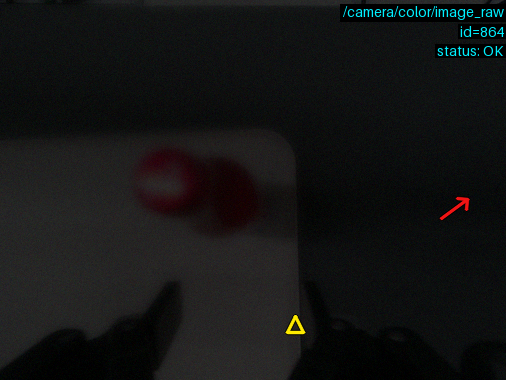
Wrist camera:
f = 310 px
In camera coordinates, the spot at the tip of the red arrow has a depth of 291 millimeters.
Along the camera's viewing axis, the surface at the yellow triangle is 294 millimeters out.
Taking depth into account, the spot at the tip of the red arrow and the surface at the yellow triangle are 205 millimeters apart.
